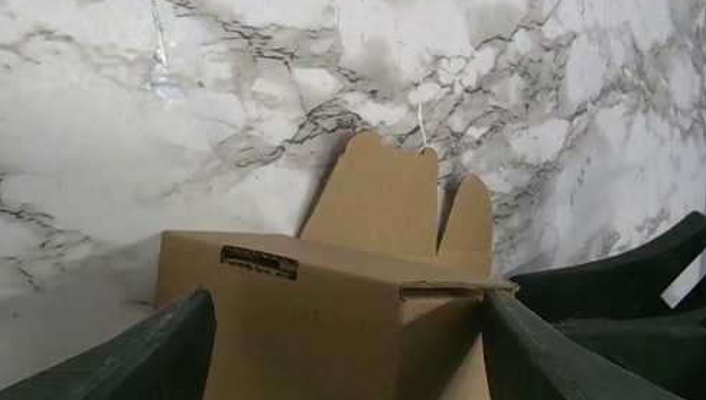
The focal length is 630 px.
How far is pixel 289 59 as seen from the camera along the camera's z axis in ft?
0.71

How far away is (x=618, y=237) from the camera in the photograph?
491mm

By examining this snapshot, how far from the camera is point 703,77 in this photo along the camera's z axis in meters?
0.65

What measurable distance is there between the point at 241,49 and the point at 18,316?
10.1 centimetres

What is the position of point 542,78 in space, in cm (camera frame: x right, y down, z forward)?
(11.0, -7.0, 36.3)

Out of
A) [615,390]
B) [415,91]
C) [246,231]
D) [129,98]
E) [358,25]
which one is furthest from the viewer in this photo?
[415,91]

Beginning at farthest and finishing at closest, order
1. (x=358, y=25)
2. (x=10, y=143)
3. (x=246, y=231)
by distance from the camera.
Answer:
1. (x=358, y=25)
2. (x=246, y=231)
3. (x=10, y=143)

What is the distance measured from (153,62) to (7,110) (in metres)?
0.04

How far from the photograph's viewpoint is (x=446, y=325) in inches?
5.54

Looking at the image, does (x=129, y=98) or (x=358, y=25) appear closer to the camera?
(x=129, y=98)

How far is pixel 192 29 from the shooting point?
187mm

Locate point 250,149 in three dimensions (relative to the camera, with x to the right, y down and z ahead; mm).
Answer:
(-33, -16, 207)

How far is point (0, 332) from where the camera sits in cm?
15.4

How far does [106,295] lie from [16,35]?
7.0 cm

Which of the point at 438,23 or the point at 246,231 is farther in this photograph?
the point at 438,23

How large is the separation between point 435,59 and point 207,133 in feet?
0.41

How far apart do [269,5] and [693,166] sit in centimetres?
59.1

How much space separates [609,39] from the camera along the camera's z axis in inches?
17.14

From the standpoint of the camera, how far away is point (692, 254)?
331mm

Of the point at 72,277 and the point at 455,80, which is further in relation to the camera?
the point at 455,80

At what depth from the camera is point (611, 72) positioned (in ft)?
1.46

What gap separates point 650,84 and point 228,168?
435 millimetres

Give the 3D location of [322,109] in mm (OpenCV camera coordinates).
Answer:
(-11, -33, 231)
